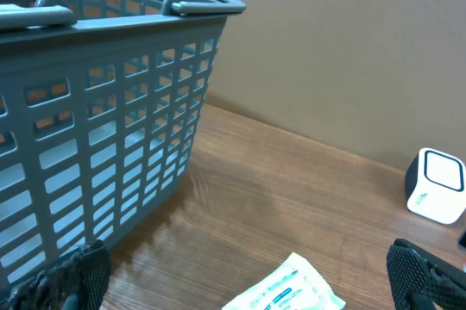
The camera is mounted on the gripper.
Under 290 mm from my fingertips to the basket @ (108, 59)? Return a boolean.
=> true
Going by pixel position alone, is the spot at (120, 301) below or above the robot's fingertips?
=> below
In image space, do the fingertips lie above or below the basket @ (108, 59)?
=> below
